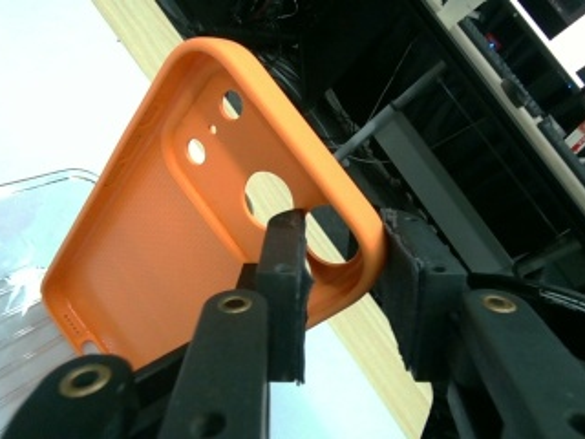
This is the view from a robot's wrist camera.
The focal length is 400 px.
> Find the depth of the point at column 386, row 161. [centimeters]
~182.0 cm
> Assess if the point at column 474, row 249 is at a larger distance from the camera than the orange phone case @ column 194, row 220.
Yes
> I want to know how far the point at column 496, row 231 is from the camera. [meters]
~1.607 m
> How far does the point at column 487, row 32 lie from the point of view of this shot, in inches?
~50.5 in
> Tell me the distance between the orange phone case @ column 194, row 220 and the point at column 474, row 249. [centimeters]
~157.0 cm
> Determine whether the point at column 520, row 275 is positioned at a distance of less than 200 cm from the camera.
Yes
